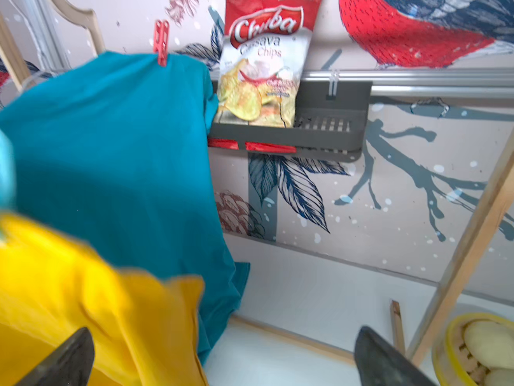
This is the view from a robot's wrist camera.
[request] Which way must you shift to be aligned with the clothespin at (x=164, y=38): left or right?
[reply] Pretty sure it's left.
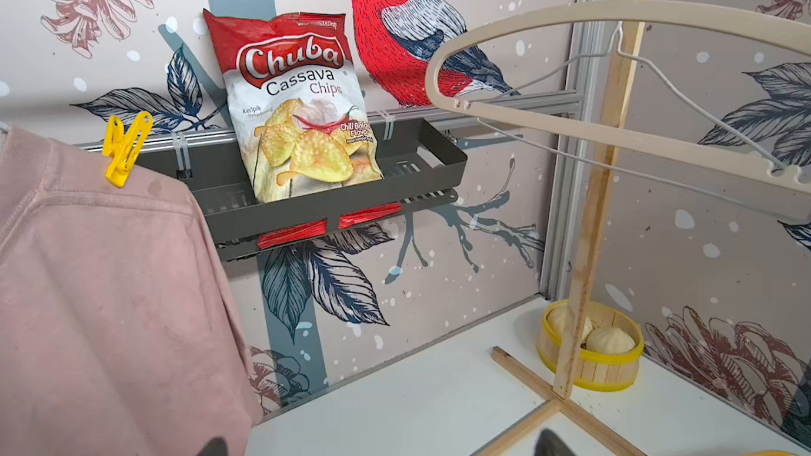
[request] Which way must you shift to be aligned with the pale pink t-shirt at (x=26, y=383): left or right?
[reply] Pretty sure it's left.
